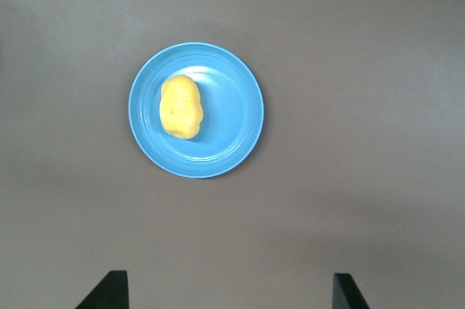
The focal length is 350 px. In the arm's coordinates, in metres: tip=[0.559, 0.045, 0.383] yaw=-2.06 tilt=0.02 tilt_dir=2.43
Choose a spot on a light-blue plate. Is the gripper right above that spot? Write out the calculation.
Light-blue plate: pixel (231, 97)
Spot straight below the gripper: (248, 158)
Error right in the image ≈ -0.024 m
Error up in the image ≈ 0.094 m
Image right, in the arm's axes = (cos(yaw), sin(yaw)) = (cos(-2.06), sin(-2.06)) = (-0.470, -0.883)
Image up, in the arm's axes = (-sin(yaw), cos(yaw)) = (0.883, -0.470)
Move = error right × image right + error up × image up = -0.024 × (-0.470, -0.883) + 0.094 × (0.883, -0.470) = (0.094, -0.023) m
Goal = tip + move = (0.559, 0.045) + (0.094, -0.023) = (0.653, 0.022) m
Length of the move = √(0.094² + (-0.023)²) = 0.097 m
Lined up (within 0.02 m)? 0.097 ≥ 0.02, so no
